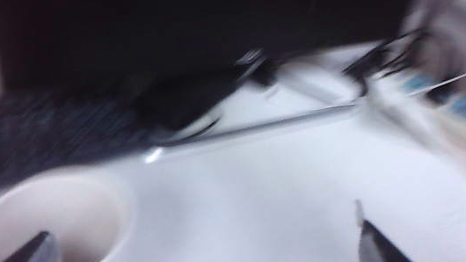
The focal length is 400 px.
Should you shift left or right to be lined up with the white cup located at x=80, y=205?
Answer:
left
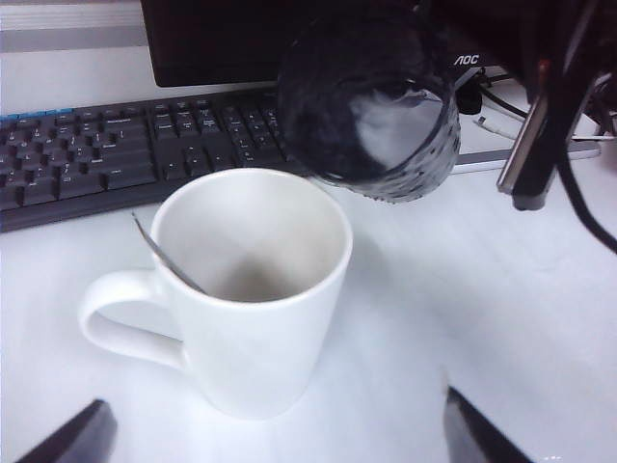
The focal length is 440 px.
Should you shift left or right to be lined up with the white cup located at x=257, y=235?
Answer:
left
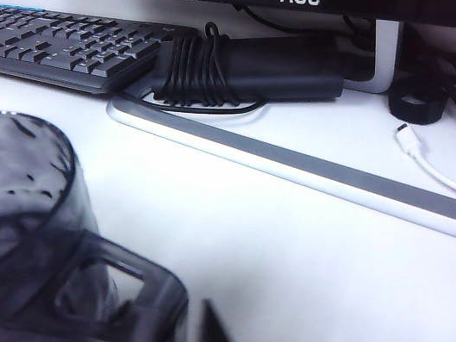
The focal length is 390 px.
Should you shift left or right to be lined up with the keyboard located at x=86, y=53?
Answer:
left
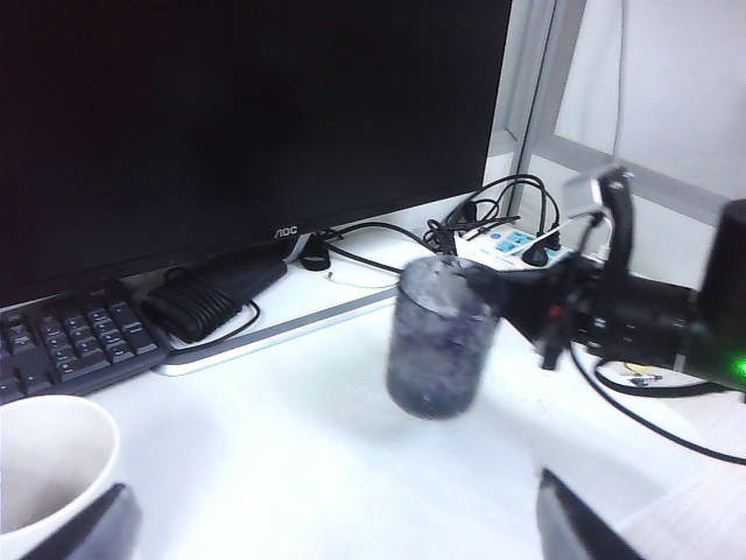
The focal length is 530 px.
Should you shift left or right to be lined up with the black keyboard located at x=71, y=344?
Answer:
left
